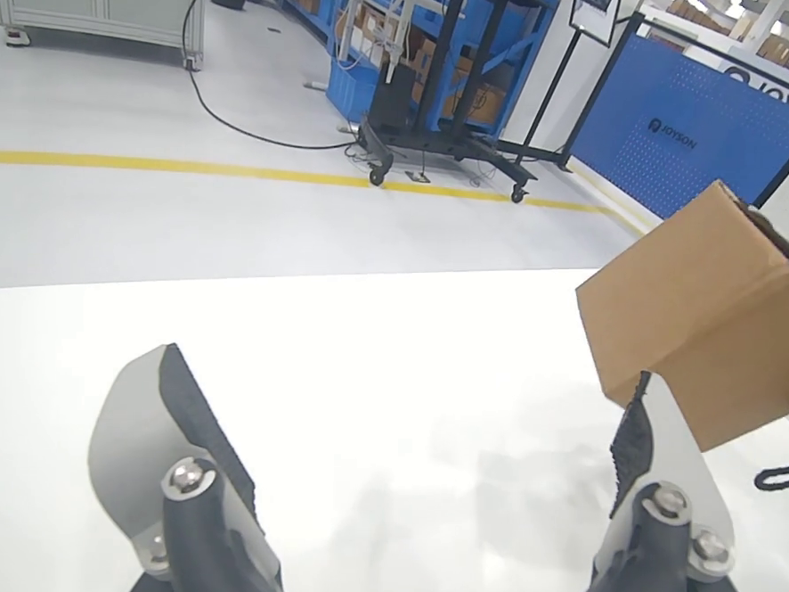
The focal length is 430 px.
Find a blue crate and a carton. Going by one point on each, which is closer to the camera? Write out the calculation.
Blue crate: at (350, 86), depth ≈ 254.2 cm
Carton: at (714, 305), depth ≈ 18.3 cm
Depths: 18.3 < 254.2
Closer: carton
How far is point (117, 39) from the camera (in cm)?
238.6
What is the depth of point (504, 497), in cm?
31.8
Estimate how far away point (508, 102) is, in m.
2.962
